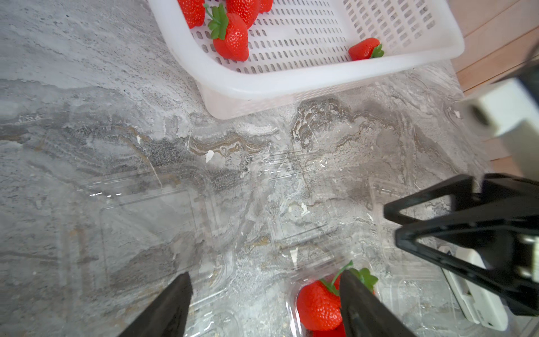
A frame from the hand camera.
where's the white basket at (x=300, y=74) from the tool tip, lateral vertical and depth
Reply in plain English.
Estimate: 2.5cm to the right, 8.6cm up and 8.4cm forward.

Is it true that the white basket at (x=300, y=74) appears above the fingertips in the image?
Yes.

